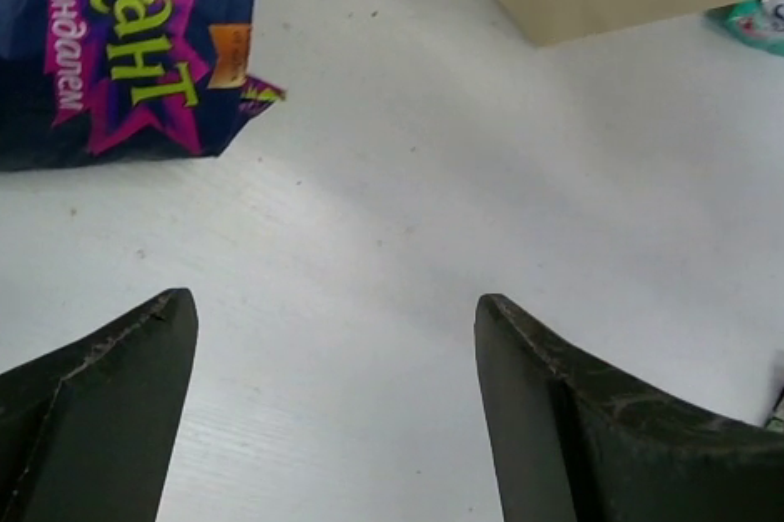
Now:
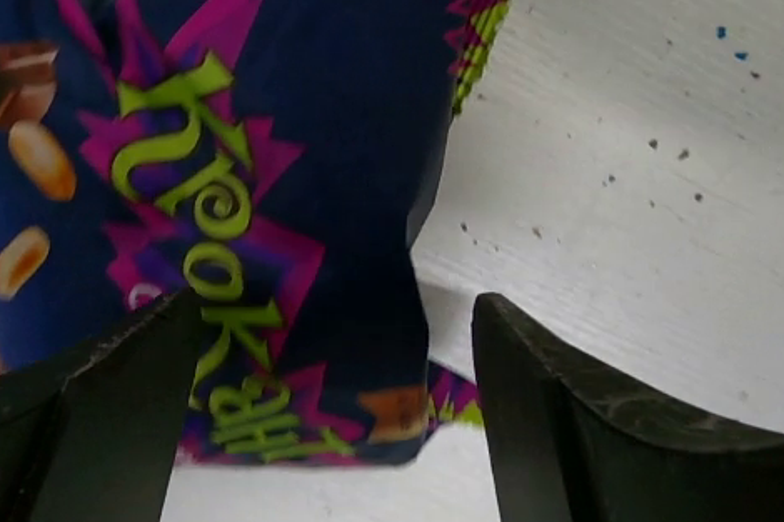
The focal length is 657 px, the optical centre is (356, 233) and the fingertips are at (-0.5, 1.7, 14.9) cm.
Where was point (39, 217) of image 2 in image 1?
out of view
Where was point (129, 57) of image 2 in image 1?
out of view
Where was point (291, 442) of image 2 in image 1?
[157, 77]
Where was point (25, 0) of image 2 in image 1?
out of view
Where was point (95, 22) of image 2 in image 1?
out of view
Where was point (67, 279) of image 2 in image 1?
out of view
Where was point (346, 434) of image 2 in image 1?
[195, 74]
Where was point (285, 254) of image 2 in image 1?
out of view
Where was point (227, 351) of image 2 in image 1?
out of view
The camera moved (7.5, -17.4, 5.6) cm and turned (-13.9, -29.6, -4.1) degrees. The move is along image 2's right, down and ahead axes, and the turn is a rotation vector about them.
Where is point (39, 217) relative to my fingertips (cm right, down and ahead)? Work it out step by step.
Match in image 1: out of view, so can't triangulate
Depth ≈ 15.3 cm
Right of the camera = (x - centre x) × depth / focal length = (39 - 356) × 15.3 / 657 = -7.4 cm
Down from the camera = (y - centre y) × depth / focal length = (217 - 233) × 15.3 / 657 = -0.4 cm
From the fingertips = (right, down, depth) - fingertips = (-7.4, -0.4, 15.3) - (-0.5, 1.7, 14.9) = (-6.9, -2.1, 0.4) cm
Between the fingers? no
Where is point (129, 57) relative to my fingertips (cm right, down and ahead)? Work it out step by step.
Match in image 1: out of view, so can't triangulate
Depth ≈ 14.1 cm
Right of the camera = (x - centre x) × depth / focal length = (129 - 356) × 14.1 / 657 = -4.9 cm
Down from the camera = (y - centre y) × depth / focal length = (57 - 233) × 14.1 / 657 = -3.8 cm
From the fingertips = (right, down, depth) - fingertips = (-4.9, -3.8, 14.1) - (-0.5, 1.7, 14.9) = (-4.4, -5.5, -0.8) cm
Between the fingers? no
